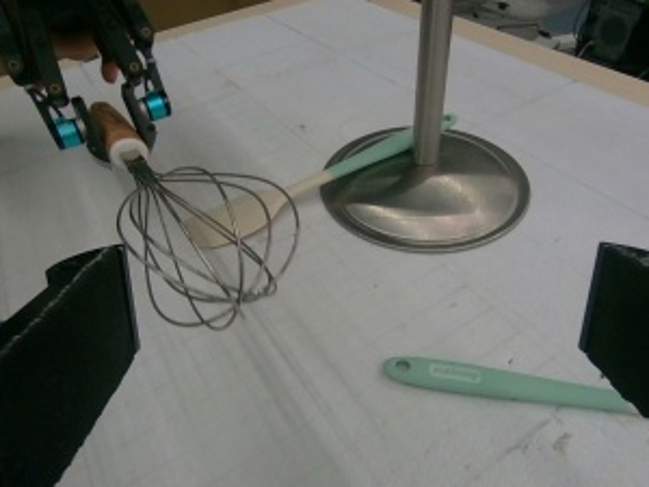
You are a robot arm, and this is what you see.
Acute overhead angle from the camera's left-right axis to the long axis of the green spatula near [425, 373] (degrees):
12
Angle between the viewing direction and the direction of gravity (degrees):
46
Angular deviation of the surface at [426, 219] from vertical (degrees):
84
